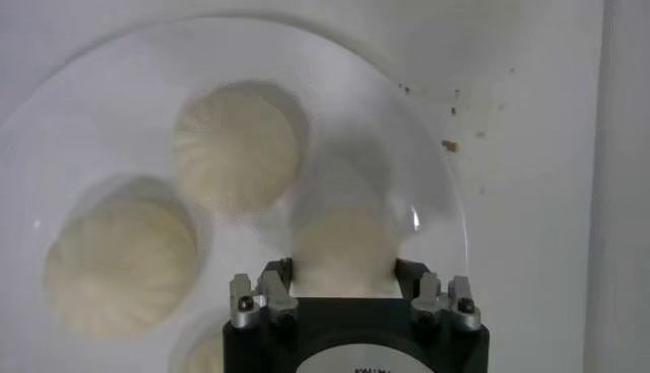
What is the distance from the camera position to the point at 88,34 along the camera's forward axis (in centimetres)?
22.0

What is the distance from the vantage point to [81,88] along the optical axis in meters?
0.198

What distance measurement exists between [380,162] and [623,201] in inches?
10.00

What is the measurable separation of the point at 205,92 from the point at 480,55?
22.9 centimetres

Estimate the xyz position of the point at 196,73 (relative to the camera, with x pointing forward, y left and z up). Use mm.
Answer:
(219, 87, 76)

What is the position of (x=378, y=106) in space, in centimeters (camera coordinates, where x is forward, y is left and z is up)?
(24.5, -3.6, 6.0)

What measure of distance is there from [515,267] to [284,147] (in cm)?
22.3

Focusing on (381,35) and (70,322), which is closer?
(70,322)

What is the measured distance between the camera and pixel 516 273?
0.288 m

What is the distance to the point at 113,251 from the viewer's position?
0.677ft

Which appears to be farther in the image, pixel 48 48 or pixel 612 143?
pixel 612 143

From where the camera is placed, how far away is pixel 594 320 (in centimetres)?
30.6

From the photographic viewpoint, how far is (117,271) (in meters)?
0.205

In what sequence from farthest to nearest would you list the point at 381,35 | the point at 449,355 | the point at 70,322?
the point at 381,35 → the point at 70,322 → the point at 449,355

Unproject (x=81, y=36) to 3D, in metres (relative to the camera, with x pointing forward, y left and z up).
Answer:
(0.219, 0.164, 0.101)

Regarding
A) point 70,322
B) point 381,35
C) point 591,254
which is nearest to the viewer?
point 70,322

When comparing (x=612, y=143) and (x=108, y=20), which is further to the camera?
(x=612, y=143)

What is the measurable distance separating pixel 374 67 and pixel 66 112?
0.689 feet

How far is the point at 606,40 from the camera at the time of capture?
12.46 inches

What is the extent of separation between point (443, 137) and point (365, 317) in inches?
7.00

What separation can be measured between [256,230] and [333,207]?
0.058m

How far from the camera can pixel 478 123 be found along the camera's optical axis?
0.929 ft

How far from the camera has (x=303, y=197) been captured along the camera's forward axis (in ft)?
0.800
